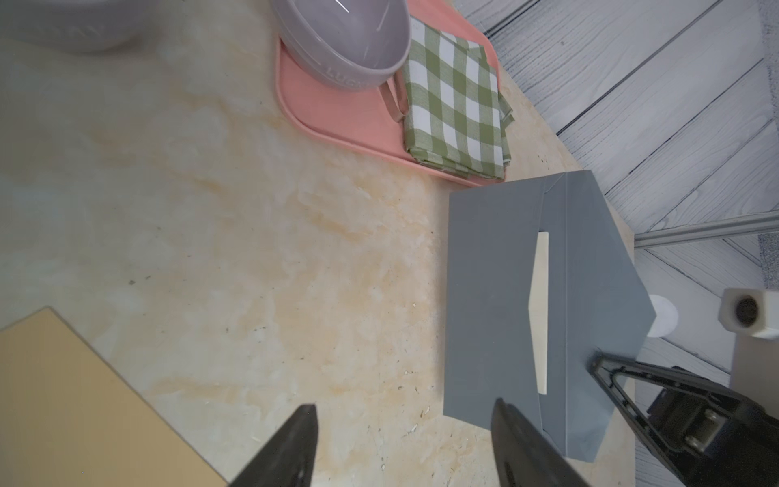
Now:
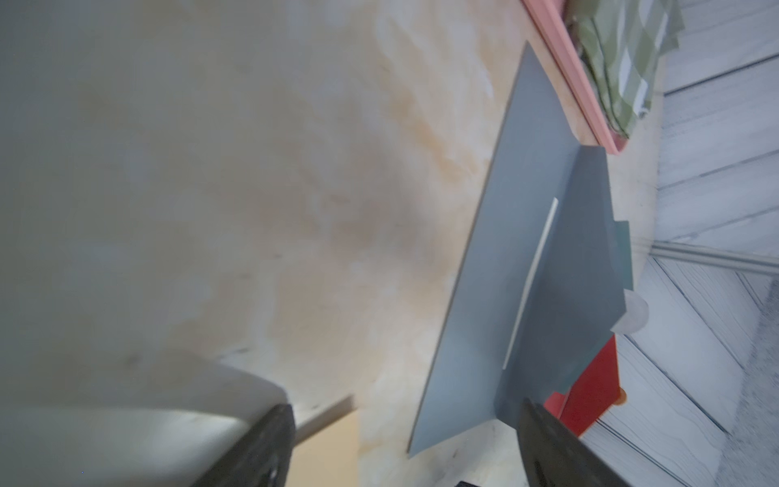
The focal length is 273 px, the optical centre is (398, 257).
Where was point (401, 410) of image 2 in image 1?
[360, 369]
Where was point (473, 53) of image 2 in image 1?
[351, 185]
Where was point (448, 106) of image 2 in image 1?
[343, 210]
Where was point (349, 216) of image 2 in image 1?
[303, 268]
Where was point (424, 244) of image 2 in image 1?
[348, 274]
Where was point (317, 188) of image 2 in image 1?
[286, 259]
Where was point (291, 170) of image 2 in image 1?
[275, 255]
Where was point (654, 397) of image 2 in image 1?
hidden
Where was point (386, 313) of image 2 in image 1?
[334, 311]
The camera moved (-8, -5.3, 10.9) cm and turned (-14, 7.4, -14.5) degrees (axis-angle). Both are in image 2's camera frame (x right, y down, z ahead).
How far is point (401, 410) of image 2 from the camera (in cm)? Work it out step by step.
Match in image 1: (360, 369)
Lens distortion: small, but non-square pixels can throw off triangulation
Depth ≈ 13.5 cm
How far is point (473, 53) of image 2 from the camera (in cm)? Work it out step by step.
Match in image 1: (351, 185)
Lens distortion: small, but non-square pixels can throw off triangulation
Depth ≈ 11.3 cm
